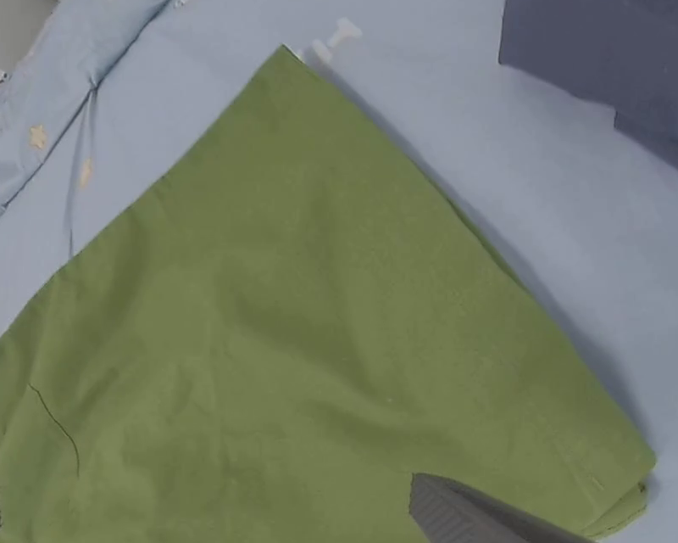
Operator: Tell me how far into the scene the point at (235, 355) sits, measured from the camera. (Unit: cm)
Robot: Around 22.0 cm.
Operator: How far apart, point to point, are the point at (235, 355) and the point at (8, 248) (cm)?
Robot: Around 52.7 cm.
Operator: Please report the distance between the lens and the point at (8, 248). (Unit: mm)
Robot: Around 519 mm.
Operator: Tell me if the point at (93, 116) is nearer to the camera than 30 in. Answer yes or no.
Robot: Yes.
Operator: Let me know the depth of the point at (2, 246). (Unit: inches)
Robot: Around 21.2 in.
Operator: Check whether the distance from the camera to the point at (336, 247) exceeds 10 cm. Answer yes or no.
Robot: Yes.
